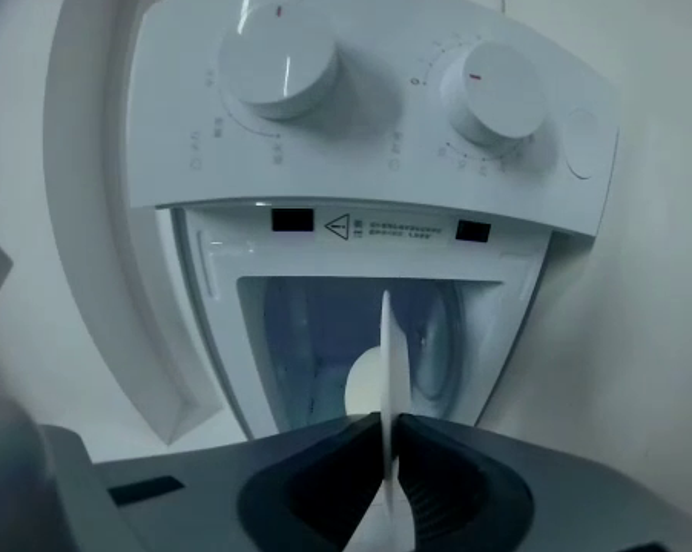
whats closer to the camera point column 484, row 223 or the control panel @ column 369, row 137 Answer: That's the control panel @ column 369, row 137.
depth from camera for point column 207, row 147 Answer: About 7.9 cm from the camera.
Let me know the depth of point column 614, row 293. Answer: Roughly 8.3 cm from the viewpoint.
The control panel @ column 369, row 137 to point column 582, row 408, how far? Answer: Best guess: 21.1 cm.
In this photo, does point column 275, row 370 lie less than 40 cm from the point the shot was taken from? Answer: yes
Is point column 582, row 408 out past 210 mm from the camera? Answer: no
